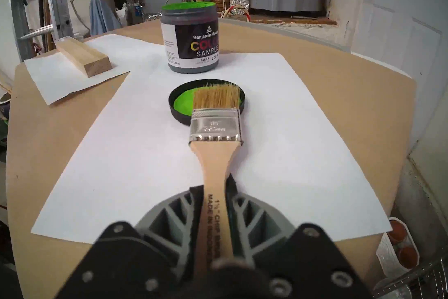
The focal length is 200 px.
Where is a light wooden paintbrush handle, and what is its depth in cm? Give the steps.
Position in the image: (215, 155)
Edges: (215, 141), (215, 259)
Size in the image = 259 - 141 = 118 px
Real size ~ 6.7 cm
Distance from the camera = focal length * real size / size in the image = 200 * 6.7 / 118 = 11.4 cm
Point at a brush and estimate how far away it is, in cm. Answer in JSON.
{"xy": [215, 138], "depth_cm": 13.0}
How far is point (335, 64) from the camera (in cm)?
26.9
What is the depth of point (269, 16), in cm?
144.8
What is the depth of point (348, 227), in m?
0.100
